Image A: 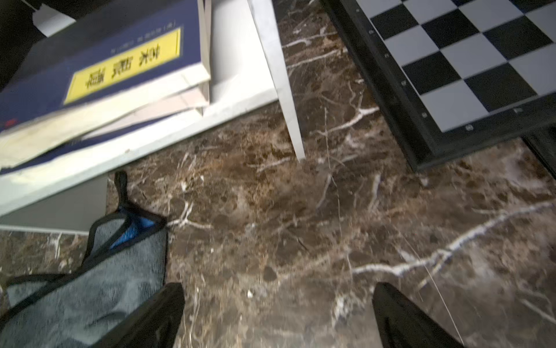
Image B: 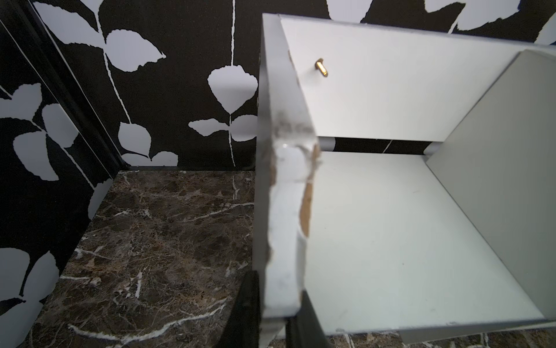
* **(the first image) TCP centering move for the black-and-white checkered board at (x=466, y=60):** right by 18.3 centimetres, up by 9.9 centimetres
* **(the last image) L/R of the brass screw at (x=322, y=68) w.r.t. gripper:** right
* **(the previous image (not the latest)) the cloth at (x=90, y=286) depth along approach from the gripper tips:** 9.7 centimetres
